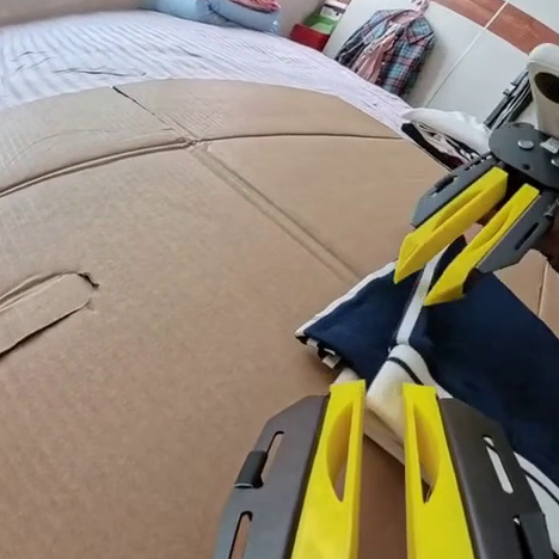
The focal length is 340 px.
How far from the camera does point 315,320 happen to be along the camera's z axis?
9.91 inches

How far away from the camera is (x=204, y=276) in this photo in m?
0.281

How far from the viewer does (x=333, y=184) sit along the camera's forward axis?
0.494 metres

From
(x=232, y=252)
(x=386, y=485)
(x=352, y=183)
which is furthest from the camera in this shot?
(x=352, y=183)

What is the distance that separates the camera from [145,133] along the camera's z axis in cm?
43.9

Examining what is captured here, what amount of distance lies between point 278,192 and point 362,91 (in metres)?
1.237

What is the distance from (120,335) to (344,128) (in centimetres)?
70.0

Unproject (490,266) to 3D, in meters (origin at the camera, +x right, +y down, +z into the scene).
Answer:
(0.115, -0.013, 0.166)

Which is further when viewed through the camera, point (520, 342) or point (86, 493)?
point (520, 342)

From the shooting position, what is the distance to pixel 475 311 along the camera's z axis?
32.8cm

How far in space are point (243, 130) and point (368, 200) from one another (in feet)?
0.743

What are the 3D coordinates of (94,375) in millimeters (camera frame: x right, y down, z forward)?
(-117, 50, 194)

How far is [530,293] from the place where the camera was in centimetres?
52.1

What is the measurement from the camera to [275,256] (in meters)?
0.327

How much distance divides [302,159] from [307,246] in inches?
8.99

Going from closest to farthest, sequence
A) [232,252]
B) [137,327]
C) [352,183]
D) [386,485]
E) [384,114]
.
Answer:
1. [386,485]
2. [137,327]
3. [232,252]
4. [352,183]
5. [384,114]

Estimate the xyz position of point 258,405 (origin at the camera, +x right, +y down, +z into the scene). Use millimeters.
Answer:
(-16, 80, 210)

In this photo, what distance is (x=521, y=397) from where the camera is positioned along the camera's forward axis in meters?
0.251

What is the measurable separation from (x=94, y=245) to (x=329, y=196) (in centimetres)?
29.6

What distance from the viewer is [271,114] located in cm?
64.5

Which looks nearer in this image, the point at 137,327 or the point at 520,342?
the point at 137,327

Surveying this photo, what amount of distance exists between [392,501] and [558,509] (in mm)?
137
